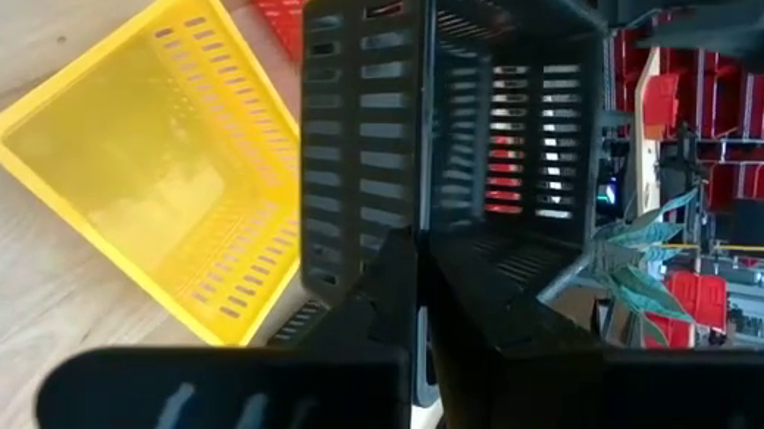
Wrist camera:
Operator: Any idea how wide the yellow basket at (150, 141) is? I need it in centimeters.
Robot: 11.2cm
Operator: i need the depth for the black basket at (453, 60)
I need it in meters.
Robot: 0.212m
